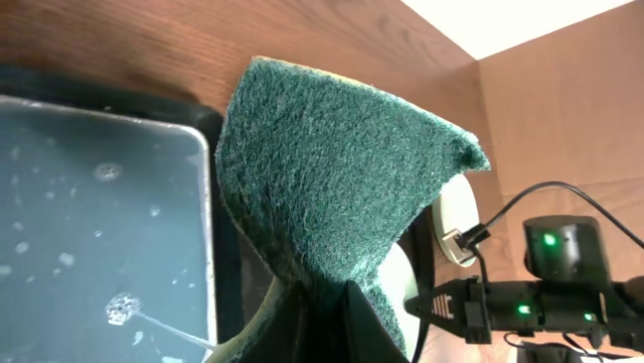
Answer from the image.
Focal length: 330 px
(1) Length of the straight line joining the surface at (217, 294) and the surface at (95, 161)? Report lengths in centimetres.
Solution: 13.4 centimeters
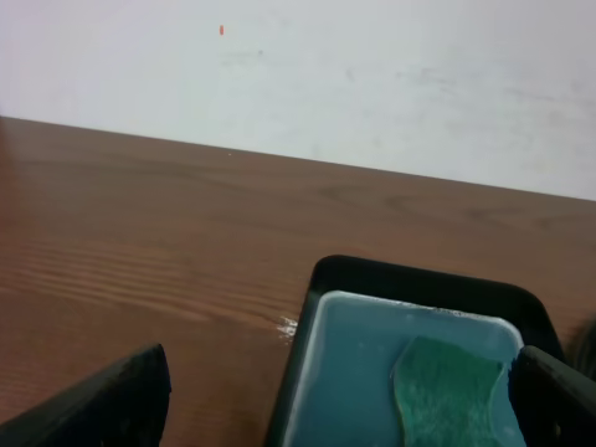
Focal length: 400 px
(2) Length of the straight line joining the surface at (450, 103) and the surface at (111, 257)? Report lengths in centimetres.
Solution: 45.5 centimeters
